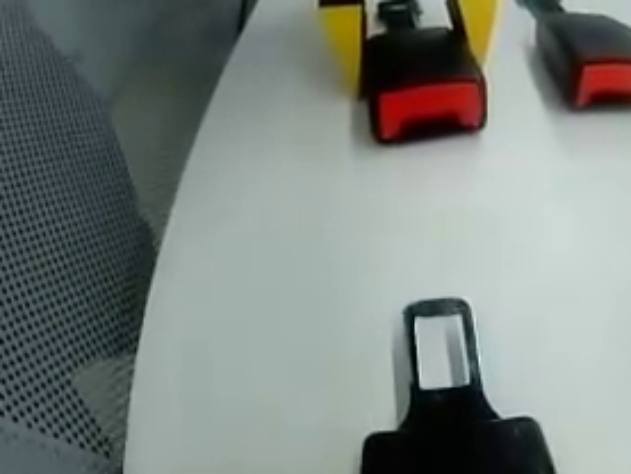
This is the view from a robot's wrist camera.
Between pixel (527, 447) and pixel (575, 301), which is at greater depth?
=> The farther one is pixel (575, 301).
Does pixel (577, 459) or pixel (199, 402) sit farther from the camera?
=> Pixel (199, 402) is farther.
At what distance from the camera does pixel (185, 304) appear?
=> I'd say 18.6 cm.
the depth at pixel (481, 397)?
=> Close to 12.9 cm.
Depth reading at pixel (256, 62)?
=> Estimated at 30.2 cm.
